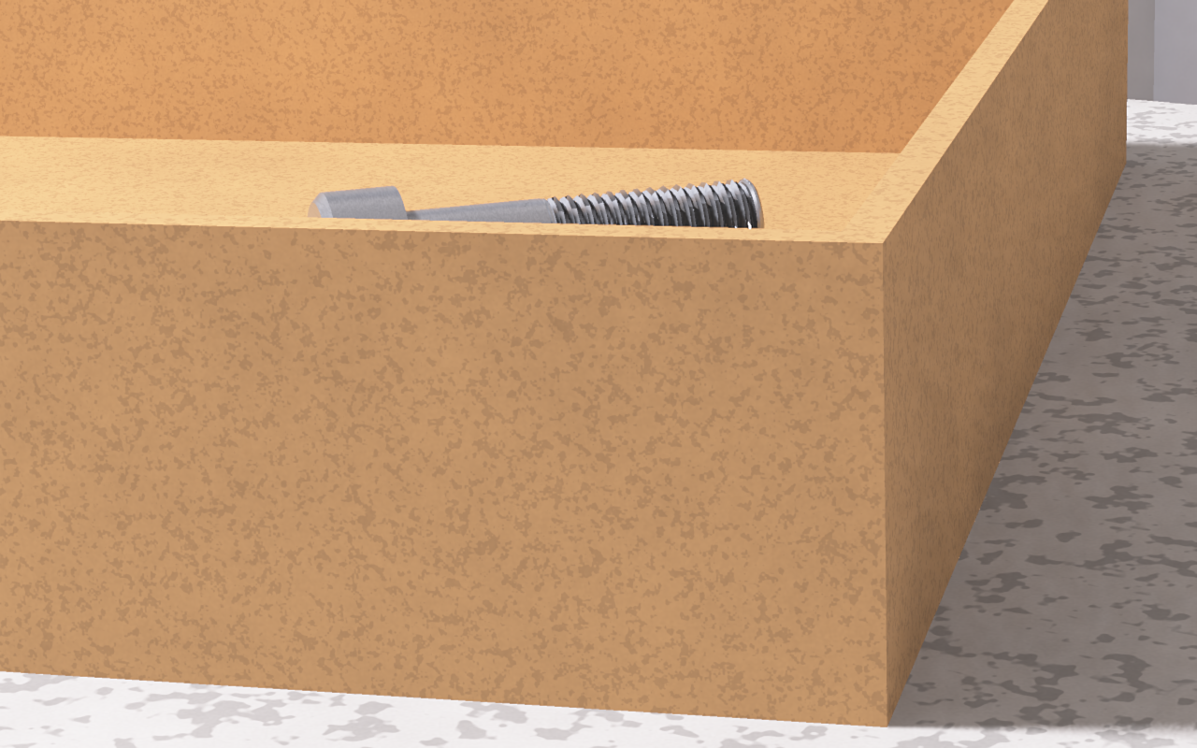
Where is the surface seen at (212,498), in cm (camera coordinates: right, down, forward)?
(-6.0, 1.9, 49.9)

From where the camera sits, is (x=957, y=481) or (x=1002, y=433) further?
(x=1002, y=433)

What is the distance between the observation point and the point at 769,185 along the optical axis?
0.83m

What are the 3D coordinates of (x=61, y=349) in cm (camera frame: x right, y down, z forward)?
(-8.4, -0.4, 49.8)

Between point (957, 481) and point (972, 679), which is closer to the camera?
point (972, 679)

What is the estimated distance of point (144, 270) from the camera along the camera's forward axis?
491 mm

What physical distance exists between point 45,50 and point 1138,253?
332 millimetres

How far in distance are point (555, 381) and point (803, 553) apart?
1.77 inches

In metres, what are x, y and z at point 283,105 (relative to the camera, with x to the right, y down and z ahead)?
(-0.089, -0.076, 0.901)

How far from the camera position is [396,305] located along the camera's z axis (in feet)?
1.58

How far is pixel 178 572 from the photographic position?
50.4 centimetres

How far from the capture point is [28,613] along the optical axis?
0.51 metres

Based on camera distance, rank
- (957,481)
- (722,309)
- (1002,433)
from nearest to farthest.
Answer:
1. (722,309)
2. (957,481)
3. (1002,433)

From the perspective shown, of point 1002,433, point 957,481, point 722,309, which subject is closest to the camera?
point 722,309

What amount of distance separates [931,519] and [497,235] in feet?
0.31

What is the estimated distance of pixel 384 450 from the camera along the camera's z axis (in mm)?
489

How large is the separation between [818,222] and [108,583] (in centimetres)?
31.7

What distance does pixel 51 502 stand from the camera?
506mm

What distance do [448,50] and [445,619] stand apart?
41.0 centimetres

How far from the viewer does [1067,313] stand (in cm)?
70.8

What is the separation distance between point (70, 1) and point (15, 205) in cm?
9.5

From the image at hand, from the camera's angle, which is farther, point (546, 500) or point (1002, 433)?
point (1002, 433)

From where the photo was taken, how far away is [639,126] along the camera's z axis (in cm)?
87.7
